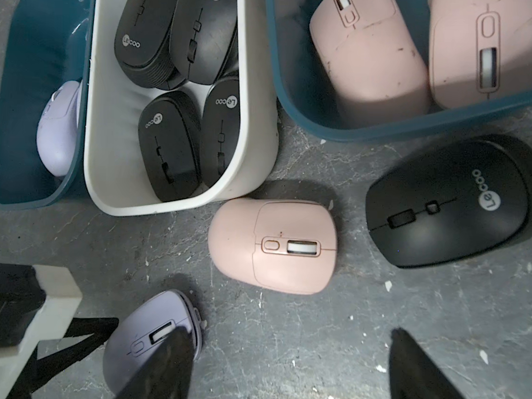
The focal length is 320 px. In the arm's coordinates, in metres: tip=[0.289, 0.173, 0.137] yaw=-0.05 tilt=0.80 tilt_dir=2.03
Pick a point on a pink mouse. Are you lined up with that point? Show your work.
Pink mouse: at (273, 246)
Where the gripper would land if it went straight down: (381, 286)
Offset right in the image ≈ -0.061 m
Offset up in the image ≈ 0.024 m
Image right, in the arm's axes = (cos(yaw), sin(yaw)) = (cos(-0.05), sin(-0.05)) = (0.999, -0.050)
Image up, in the arm's axes = (-sin(yaw), cos(yaw)) = (0.050, 0.999)
Move = offset right × image right + offset up × image up = -0.061 × (0.999, -0.050) + 0.024 × (0.050, 0.999) = (-0.060, 0.027) m
Goal = tip + move = (0.289, 0.173) + (-0.060, 0.027) = (0.229, 0.200) m
Distance to move = √((-0.060)² + 0.027²) = 0.066 m
Lined up (within 0.02 m)? 0.066 ≥ 0.02, so no
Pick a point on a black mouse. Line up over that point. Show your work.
Black mouse: at (459, 202)
Where the gripper would land if it went straight down: (381, 286)
Offset right in the image ≈ 0.050 m
Offset up in the image ≈ 0.047 m
Image right, in the arm's axes = (cos(yaw), sin(yaw)) = (cos(-0.05), sin(-0.05)) = (0.999, -0.050)
Image up, in the arm's axes = (-sin(yaw), cos(yaw)) = (0.050, 0.999)
Move = offset right × image right + offset up × image up = 0.050 × (0.999, -0.050) + 0.047 × (0.050, 0.999) = (0.052, 0.044) m
Goal = tip + move = (0.289, 0.173) + (0.052, 0.044) = (0.341, 0.217) m
Distance to move = √(0.052² + 0.044²) = 0.068 m
Lined up to begin with (within 0.02 m)? 0.068 ≥ 0.02, so no
